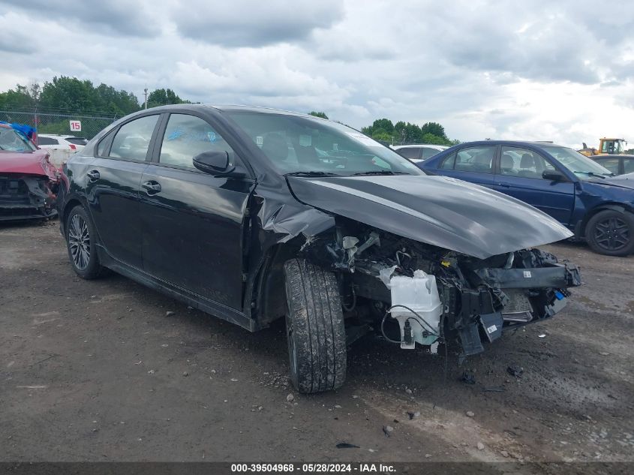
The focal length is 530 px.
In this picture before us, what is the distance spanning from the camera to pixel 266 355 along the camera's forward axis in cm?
366

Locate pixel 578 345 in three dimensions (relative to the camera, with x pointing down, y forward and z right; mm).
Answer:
(813, 3982, 1965)

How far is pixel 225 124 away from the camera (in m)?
3.68

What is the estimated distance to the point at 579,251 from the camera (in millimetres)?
7484

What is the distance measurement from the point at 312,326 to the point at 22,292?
337 cm

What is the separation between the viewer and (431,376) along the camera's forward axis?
3387 mm

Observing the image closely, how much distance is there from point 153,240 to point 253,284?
116 cm

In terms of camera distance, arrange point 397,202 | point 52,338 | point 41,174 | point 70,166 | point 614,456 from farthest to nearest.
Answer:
point 41,174 > point 70,166 > point 52,338 > point 397,202 > point 614,456

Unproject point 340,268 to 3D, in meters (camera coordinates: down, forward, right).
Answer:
(0.17, 2.92, 0.13)

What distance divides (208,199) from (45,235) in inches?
202

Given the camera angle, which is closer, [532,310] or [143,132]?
[532,310]

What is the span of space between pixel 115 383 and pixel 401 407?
1730 millimetres

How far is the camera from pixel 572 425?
2.85 metres

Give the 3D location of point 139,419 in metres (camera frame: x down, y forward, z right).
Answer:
(0.97, 2.83, -0.95)

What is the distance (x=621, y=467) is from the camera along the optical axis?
97.8 inches

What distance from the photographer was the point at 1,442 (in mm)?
2584

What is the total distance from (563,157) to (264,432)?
22.4 ft

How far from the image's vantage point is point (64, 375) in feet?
10.9

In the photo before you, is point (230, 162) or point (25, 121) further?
point (25, 121)

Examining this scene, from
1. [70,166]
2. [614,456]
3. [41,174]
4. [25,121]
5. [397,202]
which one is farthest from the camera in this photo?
[25,121]

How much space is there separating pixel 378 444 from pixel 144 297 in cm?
291

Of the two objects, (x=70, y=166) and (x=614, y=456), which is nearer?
(x=614, y=456)

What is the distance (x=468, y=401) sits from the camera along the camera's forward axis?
3.10 m
